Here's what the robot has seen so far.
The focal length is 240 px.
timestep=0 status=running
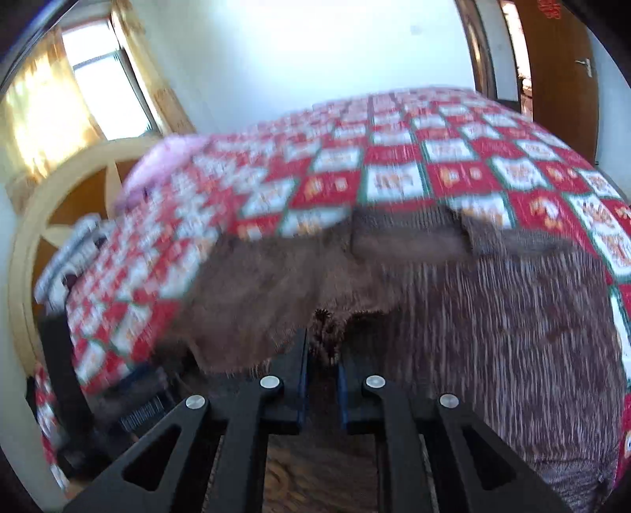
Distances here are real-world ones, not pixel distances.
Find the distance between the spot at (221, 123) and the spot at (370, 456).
270.0 centimeters
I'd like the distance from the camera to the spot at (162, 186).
97.6 centimeters
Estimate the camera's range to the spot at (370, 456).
10.8 centimeters
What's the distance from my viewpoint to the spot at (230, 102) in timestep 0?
183.3 centimeters
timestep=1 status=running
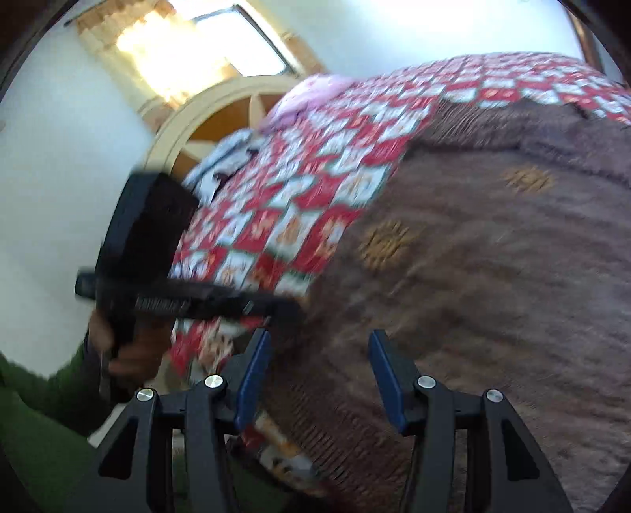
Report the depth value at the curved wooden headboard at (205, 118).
116.0 centimeters
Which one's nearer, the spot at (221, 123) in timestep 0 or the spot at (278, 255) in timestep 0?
the spot at (278, 255) in timestep 0
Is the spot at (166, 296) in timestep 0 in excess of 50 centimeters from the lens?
nope
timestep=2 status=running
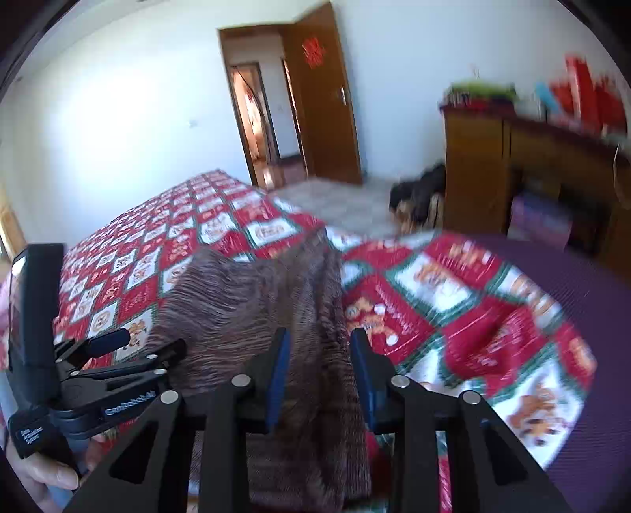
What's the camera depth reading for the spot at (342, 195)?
222.2 centimeters
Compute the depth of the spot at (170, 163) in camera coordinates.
189.5 centimeters
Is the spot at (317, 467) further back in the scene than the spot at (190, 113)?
nope
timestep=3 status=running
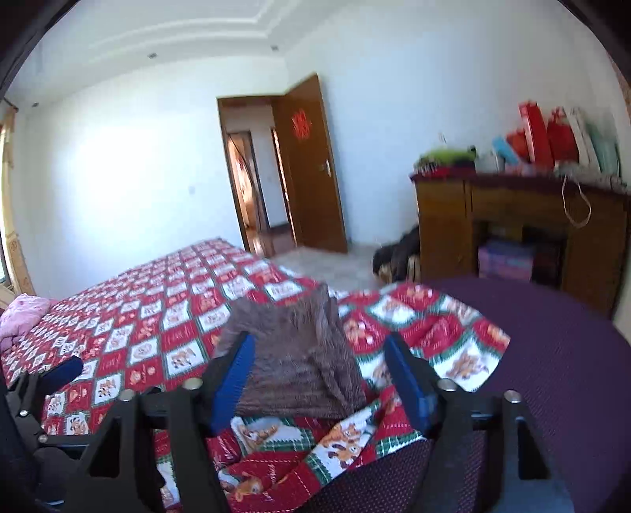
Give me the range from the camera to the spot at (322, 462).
15.8 centimeters
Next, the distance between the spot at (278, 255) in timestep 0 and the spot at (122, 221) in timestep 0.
112.2 centimeters
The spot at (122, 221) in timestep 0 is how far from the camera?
87.2 centimeters
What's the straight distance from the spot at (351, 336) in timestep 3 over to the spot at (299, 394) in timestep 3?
12.9 centimeters
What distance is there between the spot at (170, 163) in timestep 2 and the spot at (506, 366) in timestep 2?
263.7 centimeters
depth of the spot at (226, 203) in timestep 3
252.4 centimeters
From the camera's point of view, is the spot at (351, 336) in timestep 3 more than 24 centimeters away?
yep
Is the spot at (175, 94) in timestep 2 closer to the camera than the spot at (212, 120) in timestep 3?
yep
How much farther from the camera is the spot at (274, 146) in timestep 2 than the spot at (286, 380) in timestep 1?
371.4 centimeters
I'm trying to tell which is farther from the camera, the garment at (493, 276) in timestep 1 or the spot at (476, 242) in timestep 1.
the spot at (476, 242) in timestep 1
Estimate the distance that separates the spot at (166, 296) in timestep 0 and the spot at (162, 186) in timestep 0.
99.3 centimeters
